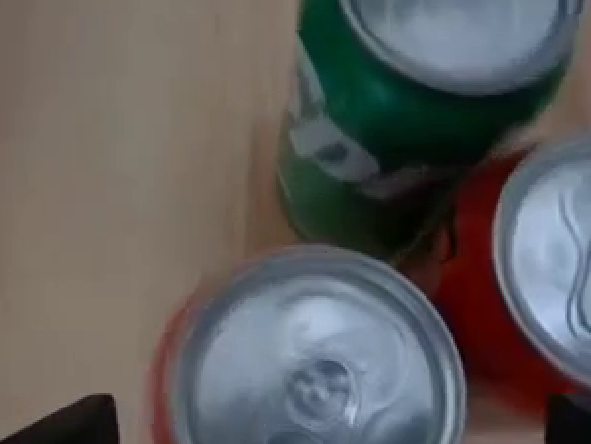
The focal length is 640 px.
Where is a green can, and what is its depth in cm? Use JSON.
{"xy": [436, 28], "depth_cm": 13.0}
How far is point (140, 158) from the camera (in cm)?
25.3
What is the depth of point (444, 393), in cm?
11.9
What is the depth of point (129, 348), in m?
0.240
